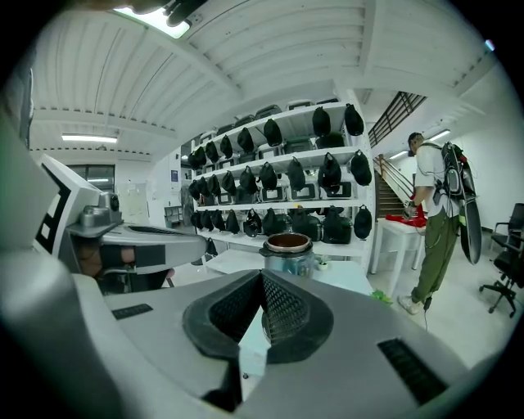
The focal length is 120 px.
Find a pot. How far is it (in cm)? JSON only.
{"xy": [286, 252], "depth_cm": 50.8}
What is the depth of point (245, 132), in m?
1.083
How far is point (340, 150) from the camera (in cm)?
81.7
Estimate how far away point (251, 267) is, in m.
1.584
